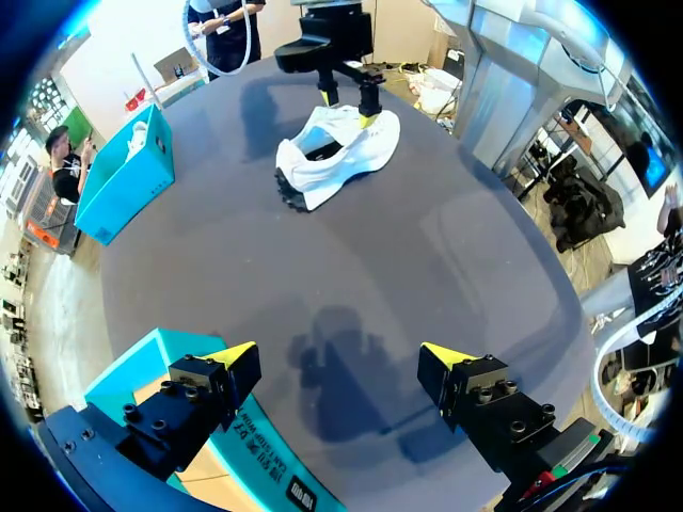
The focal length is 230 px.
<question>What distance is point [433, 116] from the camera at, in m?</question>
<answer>1.589 m</answer>
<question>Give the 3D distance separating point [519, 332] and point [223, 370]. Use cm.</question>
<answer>43.0 cm</answer>
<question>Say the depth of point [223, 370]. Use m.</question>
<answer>0.071 m</answer>
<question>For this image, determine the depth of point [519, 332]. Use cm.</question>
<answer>29.0 cm</answer>
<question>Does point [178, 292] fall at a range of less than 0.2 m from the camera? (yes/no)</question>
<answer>no</answer>
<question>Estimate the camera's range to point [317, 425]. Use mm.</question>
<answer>258 mm</answer>
